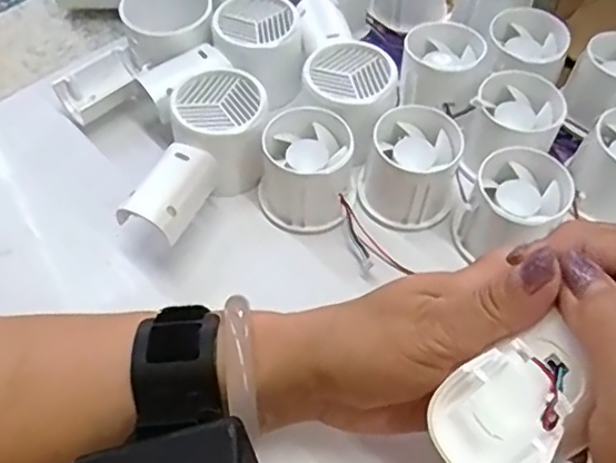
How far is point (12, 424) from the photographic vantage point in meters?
0.26

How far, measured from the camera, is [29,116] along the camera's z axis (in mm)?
429

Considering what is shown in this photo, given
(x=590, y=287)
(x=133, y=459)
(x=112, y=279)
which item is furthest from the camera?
(x=112, y=279)

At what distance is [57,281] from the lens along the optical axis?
0.36 m

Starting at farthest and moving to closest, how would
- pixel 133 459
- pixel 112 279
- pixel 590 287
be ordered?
1. pixel 112 279
2. pixel 133 459
3. pixel 590 287

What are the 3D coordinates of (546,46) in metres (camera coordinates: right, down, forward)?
(0.156, -0.121, 0.419)

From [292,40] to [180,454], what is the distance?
10.86 inches

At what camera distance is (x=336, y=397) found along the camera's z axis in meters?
0.26

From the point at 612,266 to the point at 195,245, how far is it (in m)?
0.23

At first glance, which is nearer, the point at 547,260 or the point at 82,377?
the point at 547,260

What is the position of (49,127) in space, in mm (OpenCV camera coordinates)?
(-172, -69, 425)

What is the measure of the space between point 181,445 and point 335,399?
0.06m

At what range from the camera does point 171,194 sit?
0.34 m

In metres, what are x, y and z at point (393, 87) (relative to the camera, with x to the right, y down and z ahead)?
(0.050, -0.085, 0.377)

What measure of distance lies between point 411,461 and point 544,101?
227mm

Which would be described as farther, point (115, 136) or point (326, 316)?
point (115, 136)

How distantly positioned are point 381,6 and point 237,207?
0.21 metres

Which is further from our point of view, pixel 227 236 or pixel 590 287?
pixel 227 236

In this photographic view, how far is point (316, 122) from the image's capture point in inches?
14.78

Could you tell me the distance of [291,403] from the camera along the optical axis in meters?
0.27

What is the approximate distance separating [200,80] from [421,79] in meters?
0.14

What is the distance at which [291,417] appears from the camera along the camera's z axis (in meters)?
0.28

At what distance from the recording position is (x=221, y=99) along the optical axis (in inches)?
14.83
